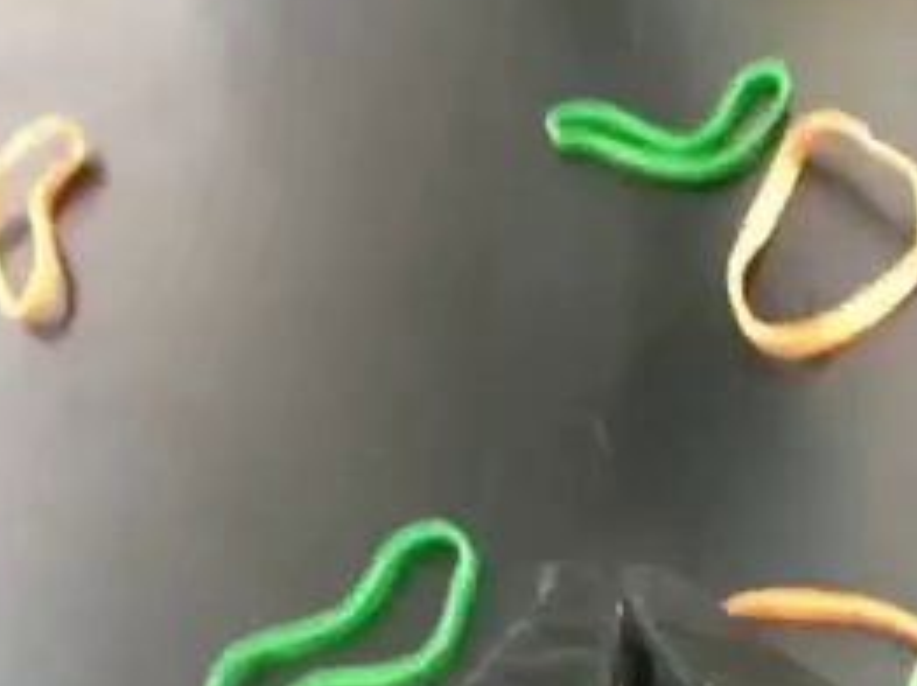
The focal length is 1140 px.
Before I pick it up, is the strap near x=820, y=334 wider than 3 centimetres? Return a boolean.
true
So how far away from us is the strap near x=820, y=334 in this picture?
27.0 centimetres
